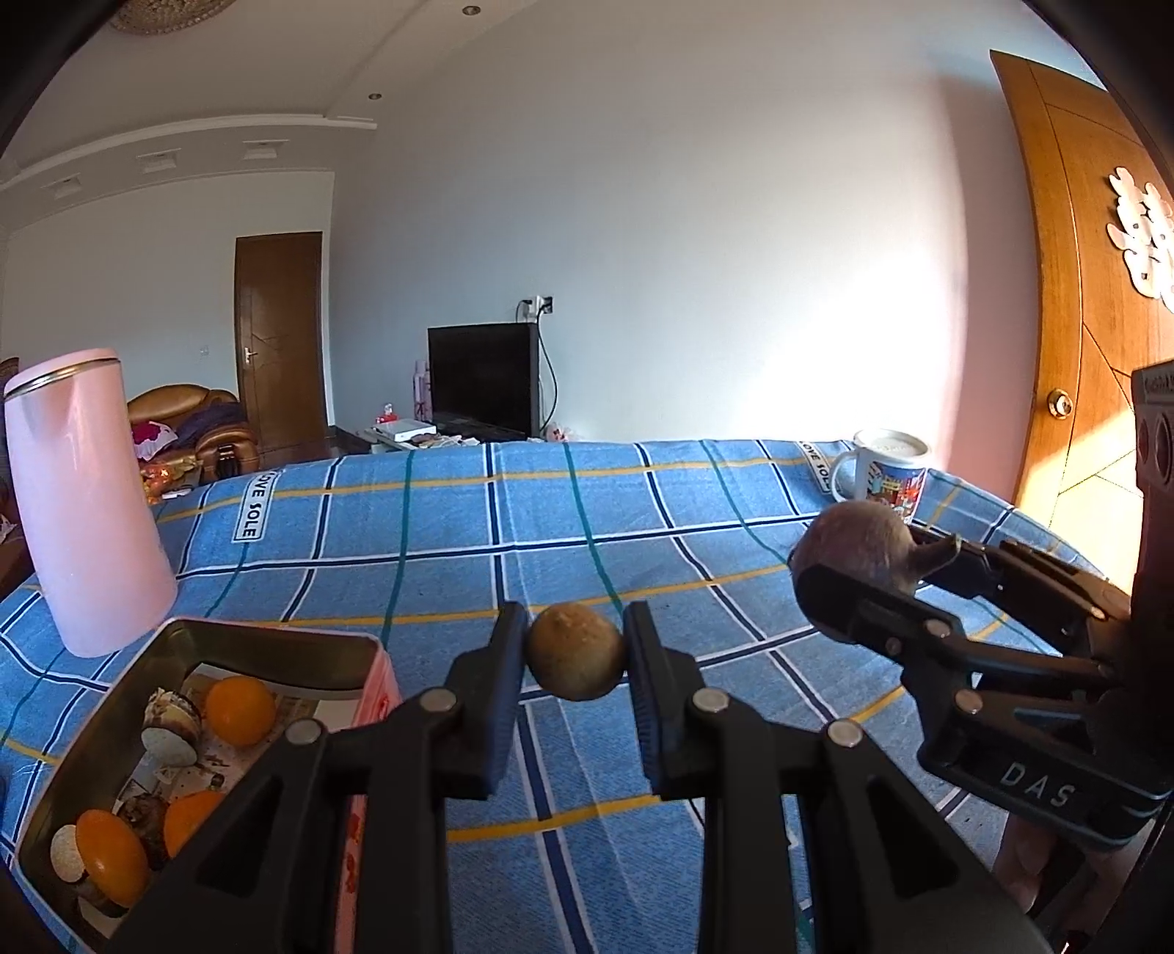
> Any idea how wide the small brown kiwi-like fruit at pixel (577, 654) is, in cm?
2.6 centimeters
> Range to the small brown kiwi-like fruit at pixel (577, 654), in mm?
105 millimeters
